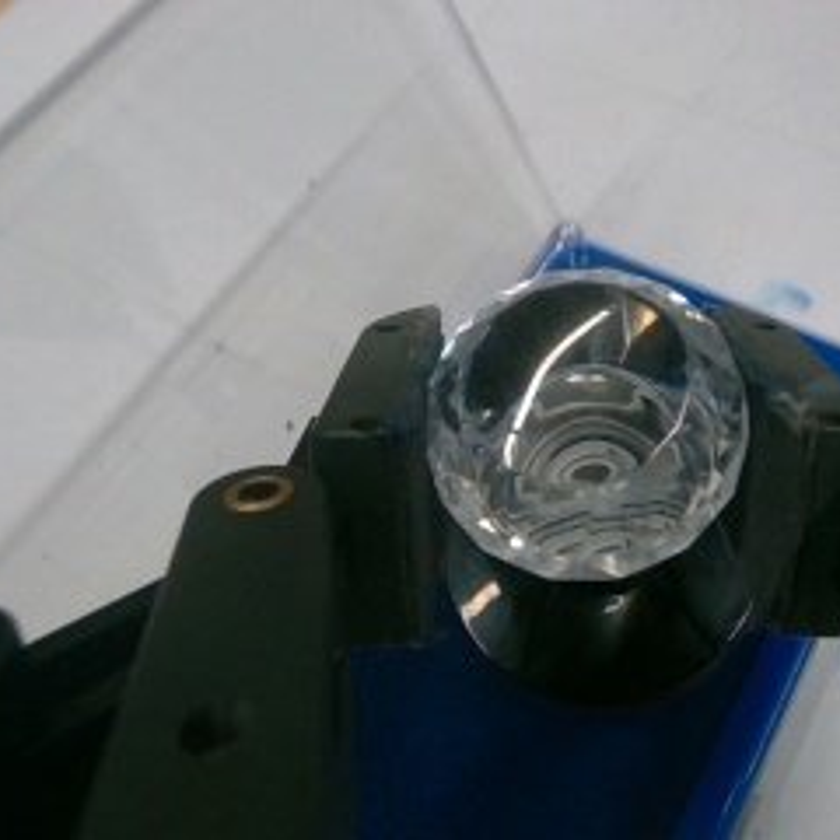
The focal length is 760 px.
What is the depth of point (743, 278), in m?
0.180
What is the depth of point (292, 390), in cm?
17.9
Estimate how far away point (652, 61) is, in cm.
21.4
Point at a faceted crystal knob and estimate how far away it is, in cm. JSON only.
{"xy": [586, 386], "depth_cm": 10.0}
